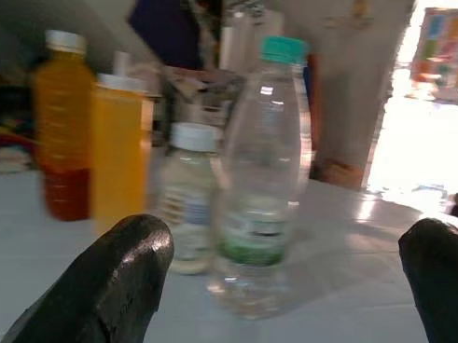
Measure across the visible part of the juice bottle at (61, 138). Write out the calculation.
Physical span ≈ 19.8 cm
Edges: (58, 218), (66, 32)
Span in the image = √((66 - 58)² + (218 - 32)²) = 186 px
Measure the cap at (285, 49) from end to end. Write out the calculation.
Physical span ≈ 3.0 cm
Edges: (262, 46), (306, 53)
Span in the image = √((306 - 262)² + (53 - 46)²) = 45 px
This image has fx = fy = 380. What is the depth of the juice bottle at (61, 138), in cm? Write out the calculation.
Distance = focal length · physical span / span in the image = 380 · 19.8 / 186 = 40.5 cm
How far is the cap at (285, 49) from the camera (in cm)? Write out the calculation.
Distance = focal length · physical span / span in the image = 380 · 3.0 / 45 = 25.3 cm
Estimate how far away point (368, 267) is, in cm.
42.7
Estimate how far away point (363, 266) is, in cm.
42.8
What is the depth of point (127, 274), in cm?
7.3
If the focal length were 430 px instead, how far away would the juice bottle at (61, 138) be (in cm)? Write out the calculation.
Distance = focal length · physical span / span in the image = 430 · 19.8 / 186 = 45.8 cm
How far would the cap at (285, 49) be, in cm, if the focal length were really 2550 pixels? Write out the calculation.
Distance = focal length · physical span / span in the image = 2550 · 3.0 / 45 = 170.0 cm
